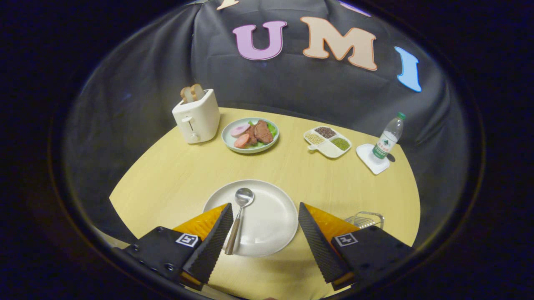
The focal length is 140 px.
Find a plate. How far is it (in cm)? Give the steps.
Position in the image: (232, 138)
Edges: (221, 135), (278, 135)
Apparent span = 278 - 221 = 57 px
True span ≈ 21.3 cm
Distance = focal length × true span / apparent span = 140 × 21.3 / 57 = 52.3 cm
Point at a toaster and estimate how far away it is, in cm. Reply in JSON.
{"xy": [197, 115], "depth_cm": 39.1}
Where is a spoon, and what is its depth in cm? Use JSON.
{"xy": [243, 194], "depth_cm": 30.4}
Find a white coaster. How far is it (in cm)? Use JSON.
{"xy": [364, 149], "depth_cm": 42.4}
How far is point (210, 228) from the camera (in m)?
0.085
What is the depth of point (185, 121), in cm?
38.4
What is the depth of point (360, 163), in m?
0.385
